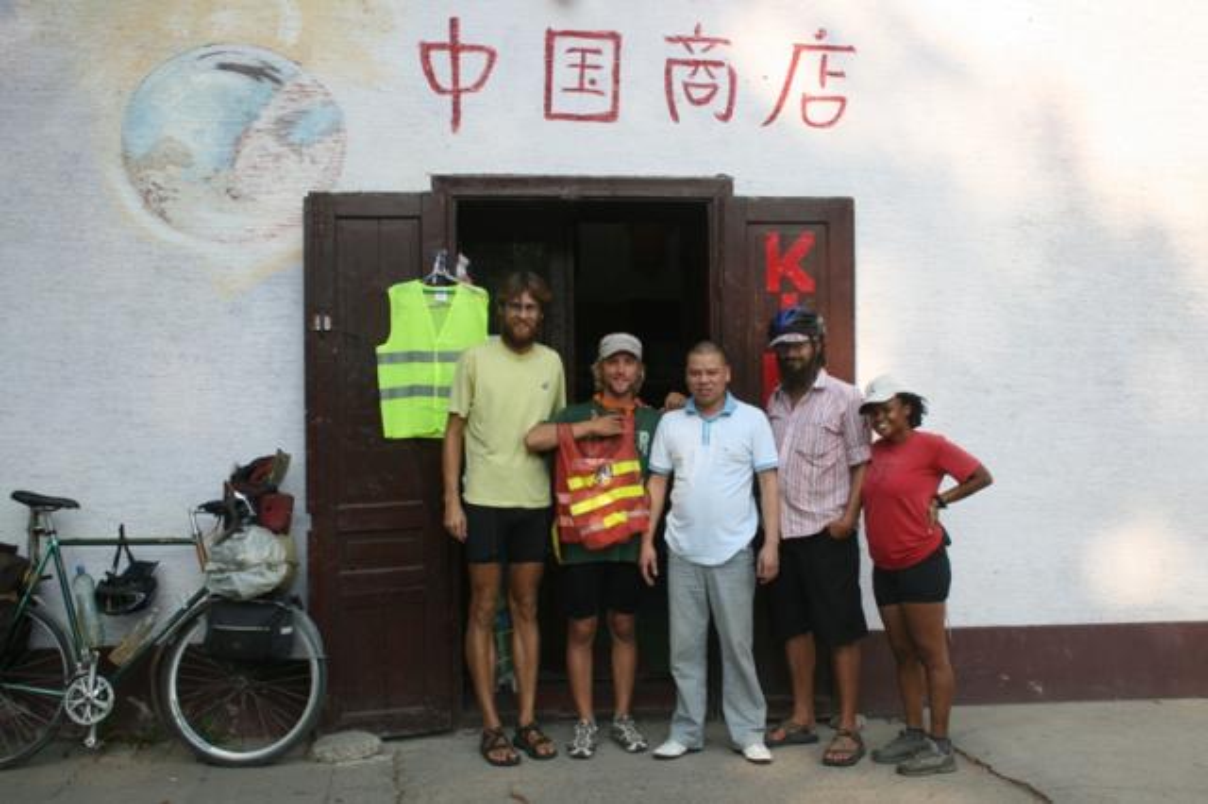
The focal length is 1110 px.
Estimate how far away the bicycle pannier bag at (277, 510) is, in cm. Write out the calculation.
Opposite edges: (275, 491), (275, 534)
True span ≈ 18.6 cm
Span in pixels = 534 - 491 = 43 px
Depth = focal length · true span / span in pixels = 1110 · 18.6 / 43 = 480.1 cm
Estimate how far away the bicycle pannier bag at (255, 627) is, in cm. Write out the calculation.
Opposite edges: (204, 632), (296, 632)
True span ≈ 38.2 cm
Span in pixels = 296 - 204 = 92 px
Depth = focal length · true span / span in pixels = 1110 · 38.2 / 92 = 460.9 cm
